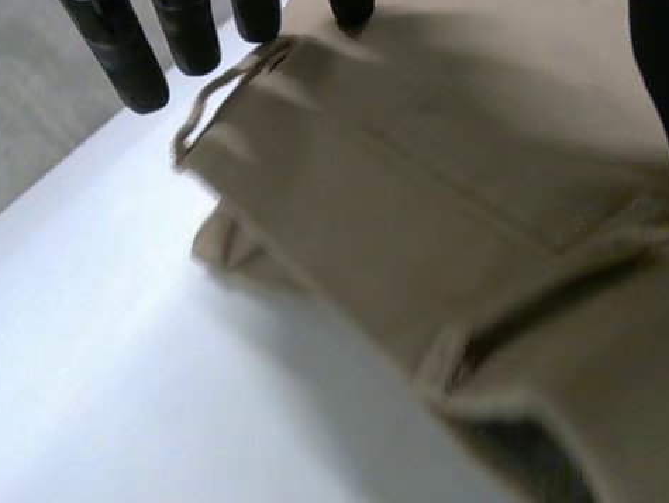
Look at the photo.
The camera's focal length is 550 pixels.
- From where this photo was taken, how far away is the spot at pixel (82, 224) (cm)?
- 36.6 cm
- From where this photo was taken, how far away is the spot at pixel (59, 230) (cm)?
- 38.6 cm
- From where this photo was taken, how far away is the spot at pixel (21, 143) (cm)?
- 54.8 cm
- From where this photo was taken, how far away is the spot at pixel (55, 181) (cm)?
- 51.3 cm
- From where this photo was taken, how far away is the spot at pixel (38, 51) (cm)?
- 53.8 cm
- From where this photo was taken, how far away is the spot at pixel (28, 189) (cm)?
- 55.9 cm
